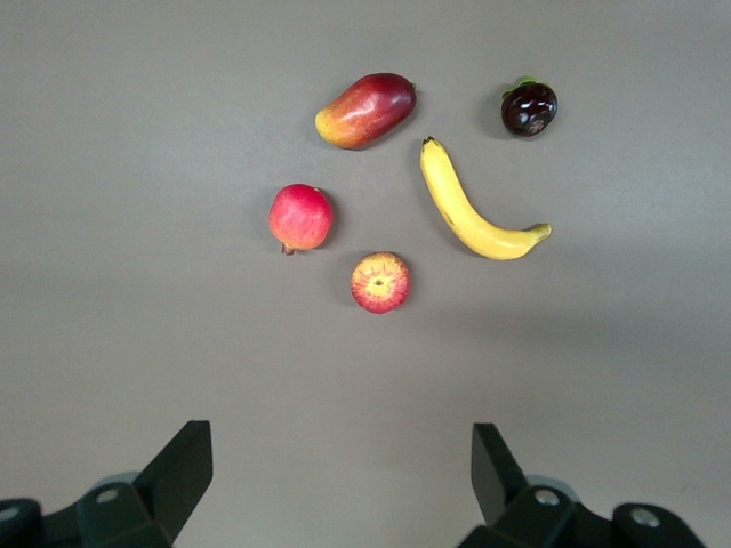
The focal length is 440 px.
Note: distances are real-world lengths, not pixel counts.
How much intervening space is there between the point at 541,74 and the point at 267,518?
726mm

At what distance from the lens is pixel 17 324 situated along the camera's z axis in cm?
64.3

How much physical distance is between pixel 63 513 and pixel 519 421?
1.942ft

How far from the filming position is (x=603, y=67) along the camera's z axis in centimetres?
52.3

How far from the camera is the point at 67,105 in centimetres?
58.1

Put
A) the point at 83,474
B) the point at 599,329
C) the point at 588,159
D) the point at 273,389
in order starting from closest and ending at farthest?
the point at 588,159, the point at 599,329, the point at 273,389, the point at 83,474

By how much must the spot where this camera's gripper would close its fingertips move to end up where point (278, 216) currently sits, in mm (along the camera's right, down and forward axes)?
(-96, -135, 354)

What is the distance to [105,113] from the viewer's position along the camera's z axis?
1.900 ft

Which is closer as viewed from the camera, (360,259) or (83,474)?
(360,259)

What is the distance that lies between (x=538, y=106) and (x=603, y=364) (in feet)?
1.128

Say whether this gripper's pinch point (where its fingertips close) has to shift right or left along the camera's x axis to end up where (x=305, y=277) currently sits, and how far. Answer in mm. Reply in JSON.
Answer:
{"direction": "left", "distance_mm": 75}

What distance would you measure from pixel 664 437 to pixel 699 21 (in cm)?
52.1

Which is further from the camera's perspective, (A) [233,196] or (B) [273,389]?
(B) [273,389]

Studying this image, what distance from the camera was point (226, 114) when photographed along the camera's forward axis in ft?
1.860

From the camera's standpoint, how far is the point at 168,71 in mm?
563

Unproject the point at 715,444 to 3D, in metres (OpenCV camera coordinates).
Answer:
(0.467, 0.224, 0.592)

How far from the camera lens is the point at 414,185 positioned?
56.5cm

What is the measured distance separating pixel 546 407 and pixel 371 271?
12.29 inches

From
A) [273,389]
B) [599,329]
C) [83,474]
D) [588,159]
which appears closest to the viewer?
[588,159]

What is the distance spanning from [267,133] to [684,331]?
59.8 cm

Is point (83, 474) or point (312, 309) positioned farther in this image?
point (83, 474)

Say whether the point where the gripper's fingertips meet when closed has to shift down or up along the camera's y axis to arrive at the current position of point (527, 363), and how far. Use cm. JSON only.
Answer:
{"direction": "down", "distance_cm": 5.2}

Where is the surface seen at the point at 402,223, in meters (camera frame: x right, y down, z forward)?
(0.043, -0.072, 0.575)

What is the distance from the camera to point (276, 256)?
0.595m

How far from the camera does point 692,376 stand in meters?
0.579

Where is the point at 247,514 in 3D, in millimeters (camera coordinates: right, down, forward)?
(-186, 360, 672)

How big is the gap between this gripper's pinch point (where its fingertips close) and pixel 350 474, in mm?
530
